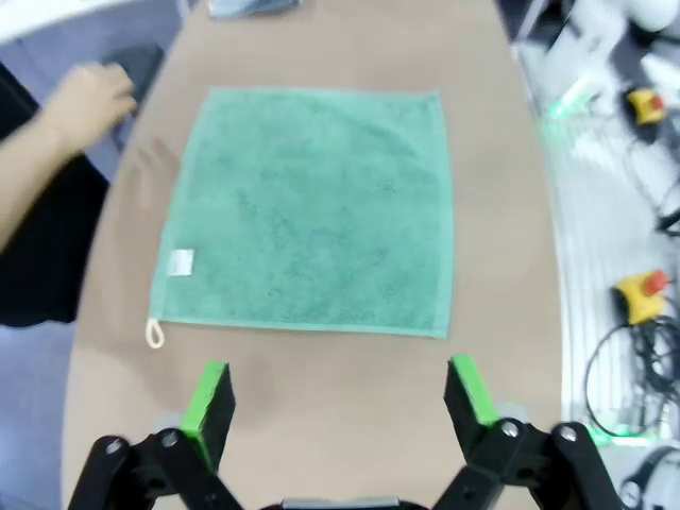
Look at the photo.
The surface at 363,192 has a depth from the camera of 46.1 cm.
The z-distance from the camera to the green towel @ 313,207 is 45.3 cm.
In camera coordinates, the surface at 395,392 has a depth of 38.8 cm.
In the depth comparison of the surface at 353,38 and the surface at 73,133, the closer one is the surface at 73,133.
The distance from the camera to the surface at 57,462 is 109.8 cm.
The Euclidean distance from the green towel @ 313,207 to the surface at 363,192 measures 6.3 cm.
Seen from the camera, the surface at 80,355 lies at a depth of 39.0 cm.
